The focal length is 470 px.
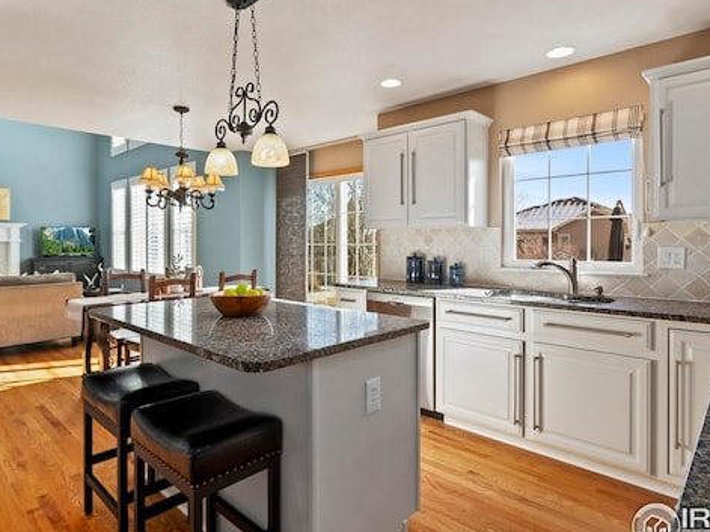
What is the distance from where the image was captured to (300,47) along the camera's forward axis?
2890 mm

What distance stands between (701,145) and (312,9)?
2103 millimetres

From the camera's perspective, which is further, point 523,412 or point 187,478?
point 523,412

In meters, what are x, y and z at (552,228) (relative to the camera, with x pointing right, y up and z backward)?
(1.41, 0.27, -3.41)

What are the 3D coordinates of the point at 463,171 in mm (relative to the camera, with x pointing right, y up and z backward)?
(790, 698, -3450)

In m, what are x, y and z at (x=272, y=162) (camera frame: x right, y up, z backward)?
(-0.41, 0.51, -2.25)

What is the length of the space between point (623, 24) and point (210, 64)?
99.0 inches

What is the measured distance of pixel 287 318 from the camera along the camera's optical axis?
208 cm

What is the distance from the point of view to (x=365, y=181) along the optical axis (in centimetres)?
406

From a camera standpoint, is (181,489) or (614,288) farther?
(614,288)

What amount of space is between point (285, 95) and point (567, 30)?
2.11 meters

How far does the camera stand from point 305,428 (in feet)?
5.24

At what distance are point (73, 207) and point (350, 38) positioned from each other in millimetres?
8842

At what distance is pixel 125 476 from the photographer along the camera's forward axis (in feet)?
5.80

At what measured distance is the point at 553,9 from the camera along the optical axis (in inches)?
96.5

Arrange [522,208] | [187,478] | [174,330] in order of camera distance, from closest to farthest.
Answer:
1. [187,478]
2. [174,330]
3. [522,208]

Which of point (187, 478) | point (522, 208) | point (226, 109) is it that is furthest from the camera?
point (226, 109)

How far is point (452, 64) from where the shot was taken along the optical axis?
3196 millimetres

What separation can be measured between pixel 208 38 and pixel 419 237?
2280mm

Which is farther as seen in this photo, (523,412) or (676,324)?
(523,412)

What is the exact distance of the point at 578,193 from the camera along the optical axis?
329 centimetres

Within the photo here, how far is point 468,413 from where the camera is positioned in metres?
3.09

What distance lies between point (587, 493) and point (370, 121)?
3590 mm
